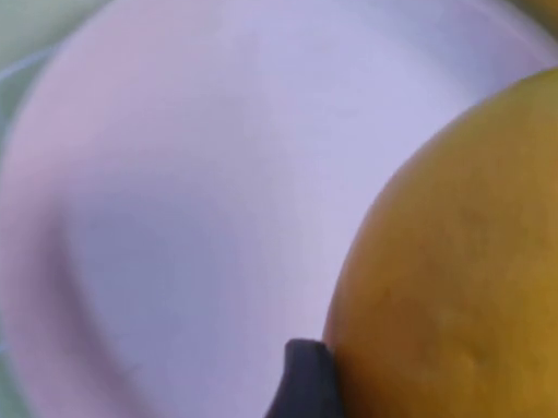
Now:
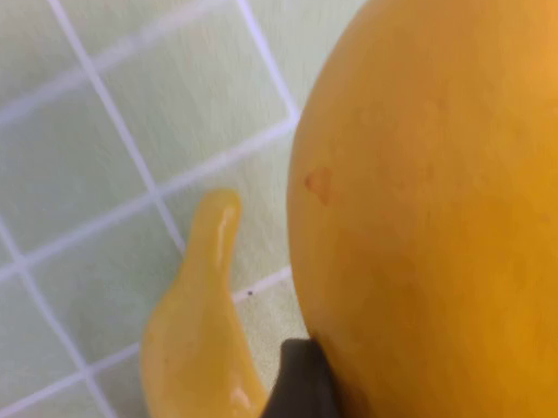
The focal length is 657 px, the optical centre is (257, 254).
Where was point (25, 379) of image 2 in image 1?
out of view
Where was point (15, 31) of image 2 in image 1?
out of view
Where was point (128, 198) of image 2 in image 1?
out of view
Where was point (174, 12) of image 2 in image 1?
out of view
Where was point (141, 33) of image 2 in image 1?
out of view
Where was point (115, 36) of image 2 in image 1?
out of view
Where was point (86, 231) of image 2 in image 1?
out of view
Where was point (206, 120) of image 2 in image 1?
out of view
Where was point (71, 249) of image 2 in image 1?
out of view
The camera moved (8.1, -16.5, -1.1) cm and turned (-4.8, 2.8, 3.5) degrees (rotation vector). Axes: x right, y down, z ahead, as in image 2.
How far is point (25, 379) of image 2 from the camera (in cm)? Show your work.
Same point in image 1: out of view, so can't triangulate
Estimated depth ≈ 20.8 cm
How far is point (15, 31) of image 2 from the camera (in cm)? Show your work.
Same point in image 1: out of view, so can't triangulate
Estimated depth ≈ 18.6 cm
